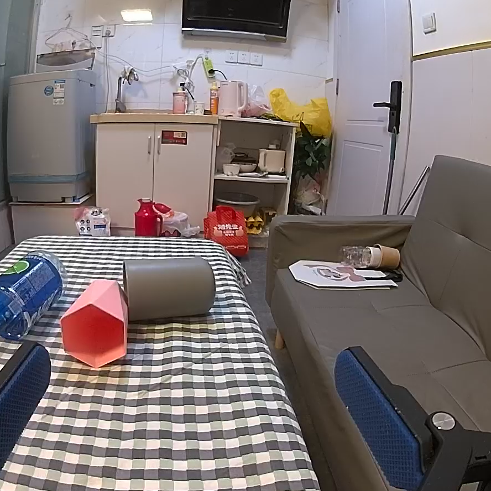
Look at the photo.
Q1. Estimate the actual length of the grey cylinder.
1) 3.8 cm
2) 10.1 cm
3) 6.1 cm
A1. 2

Q2. From this photo, how wide is the grey cylinder?
1) 6.7 cm
2) 2.1 cm
3) 3.8 cm
A2. 1

Q3. Can you see whether the pink hexagonal cup or the grey cylinder is farther from the camera?
1) the pink hexagonal cup
2) the grey cylinder
A3. 2

